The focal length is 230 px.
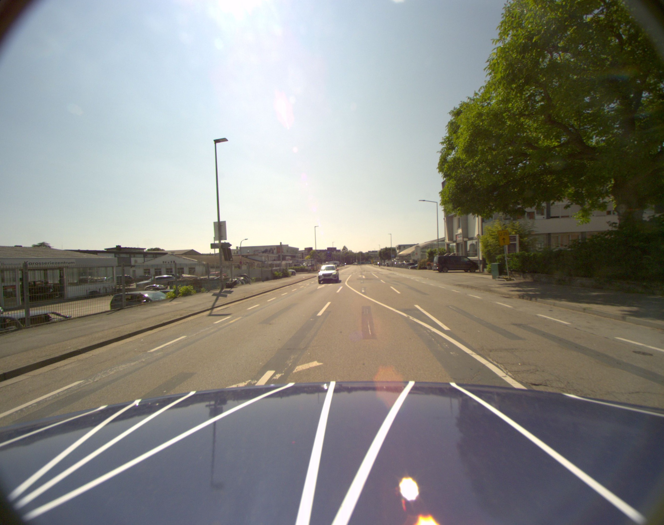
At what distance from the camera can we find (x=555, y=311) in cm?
747

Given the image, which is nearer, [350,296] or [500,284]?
[350,296]

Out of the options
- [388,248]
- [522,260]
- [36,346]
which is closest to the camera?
[36,346]

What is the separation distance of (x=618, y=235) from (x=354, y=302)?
10.1 meters

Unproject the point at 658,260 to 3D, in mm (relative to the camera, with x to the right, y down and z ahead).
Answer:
(10718, -147, 7692)

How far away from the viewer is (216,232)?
14.5m

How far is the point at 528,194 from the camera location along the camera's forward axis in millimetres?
11268

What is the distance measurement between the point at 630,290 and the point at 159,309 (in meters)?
17.1

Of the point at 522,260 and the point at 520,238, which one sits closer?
the point at 522,260

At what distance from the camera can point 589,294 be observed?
8892 mm

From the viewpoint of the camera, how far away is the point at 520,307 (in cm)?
802

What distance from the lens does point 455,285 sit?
614 inches

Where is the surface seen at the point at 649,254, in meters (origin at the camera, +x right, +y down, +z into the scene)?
(10.70, -0.35, 7.89)

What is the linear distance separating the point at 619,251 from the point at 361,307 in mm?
9659

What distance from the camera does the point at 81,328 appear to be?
21.4ft

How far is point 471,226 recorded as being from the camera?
29.1m

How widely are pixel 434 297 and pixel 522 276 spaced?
23.0 feet

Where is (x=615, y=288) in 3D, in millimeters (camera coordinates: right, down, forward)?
(10271, 847, 8499)

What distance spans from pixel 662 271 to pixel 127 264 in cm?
8735

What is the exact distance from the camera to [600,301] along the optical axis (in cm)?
779

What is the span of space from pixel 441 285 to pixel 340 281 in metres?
8.23

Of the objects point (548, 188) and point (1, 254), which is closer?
point (548, 188)

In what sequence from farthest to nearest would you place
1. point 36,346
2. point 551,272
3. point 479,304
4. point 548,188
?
1. point 551,272
2. point 548,188
3. point 479,304
4. point 36,346
